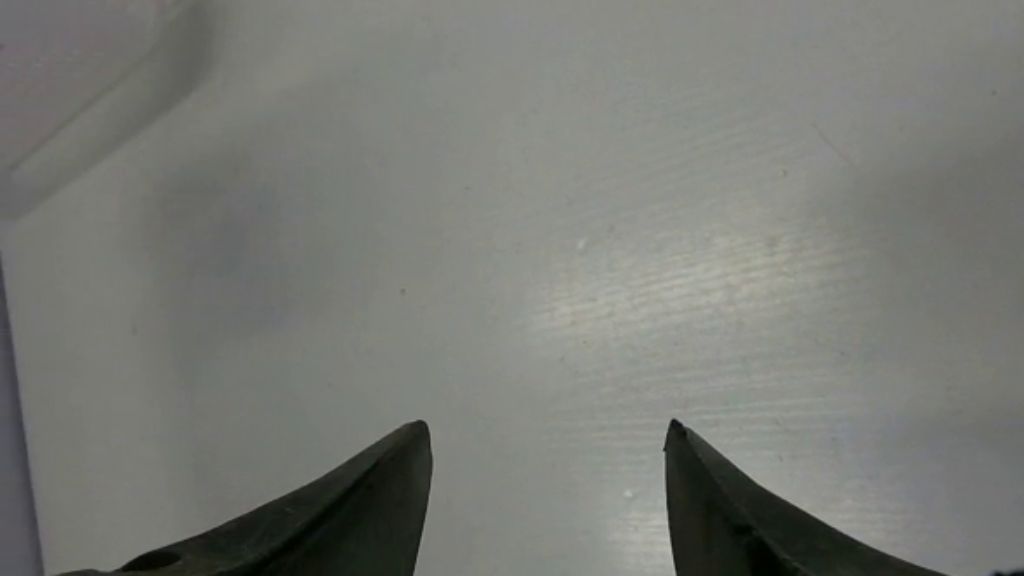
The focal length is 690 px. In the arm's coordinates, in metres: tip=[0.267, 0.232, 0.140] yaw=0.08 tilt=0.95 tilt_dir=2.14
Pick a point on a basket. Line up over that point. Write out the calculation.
Basket: pixel (87, 9)
Spot straight below the gripper: (750, 386)
Error right in the image: about -0.382 m
Error up in the image: about 0.207 m
Image right, in the arm's axes = (cos(yaw), sin(yaw)) = (cos(0.08), sin(0.08)) = (0.997, 0.080)
Image up, in the arm's axes = (-sin(yaw), cos(yaw)) = (-0.080, 0.997)
Move = error right * image right + error up * image up = -0.382 * (0.997, 0.080) + 0.207 * (-0.080, 0.997) = (-0.397, 0.176) m
New position = tip + move = (0.267, 0.232) + (-0.397, 0.176) = (-0.130, 0.408) m
Distance to move = sqrt((-0.397)^2 + 0.176^2) = 0.434 m
Already lined up (within 0.02 m)? 0.434 >= 0.02, so no
